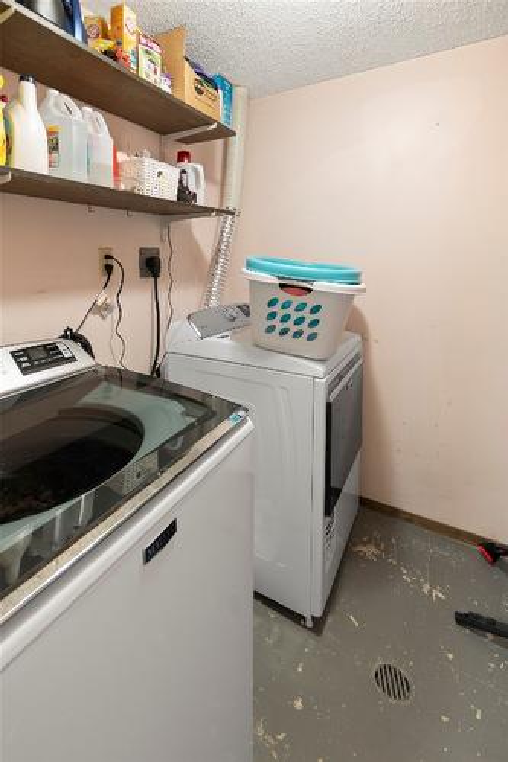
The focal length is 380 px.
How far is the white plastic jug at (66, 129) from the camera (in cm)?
116.8
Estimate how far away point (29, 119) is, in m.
1.035
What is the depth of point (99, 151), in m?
1.281
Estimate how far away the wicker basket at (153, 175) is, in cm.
140.0
